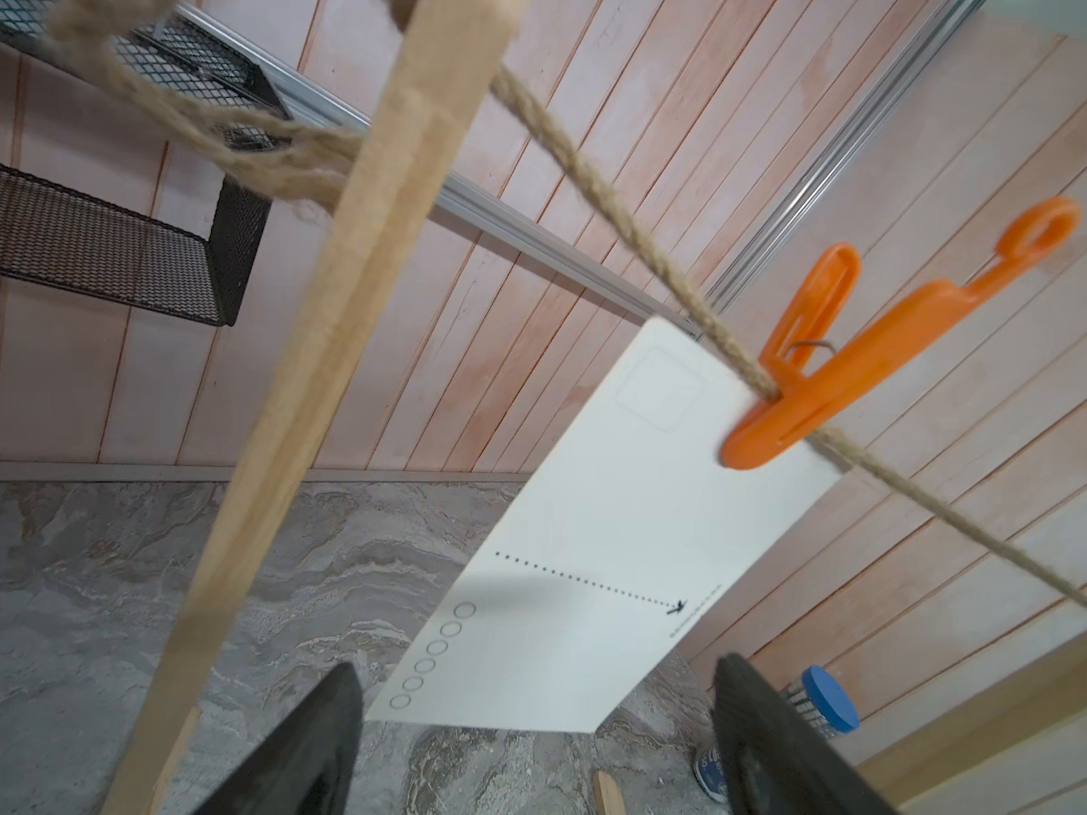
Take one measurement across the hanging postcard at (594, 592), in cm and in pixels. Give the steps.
Actual size ~ 13.5 cm
Edge pixels: (491, 728), (748, 392)
Size in pixels = sqrt((748 - 491)**2 + (728 - 392)**2) = 423 px
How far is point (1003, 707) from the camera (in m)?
0.267
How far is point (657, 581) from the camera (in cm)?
14.8
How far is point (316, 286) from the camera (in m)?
0.071
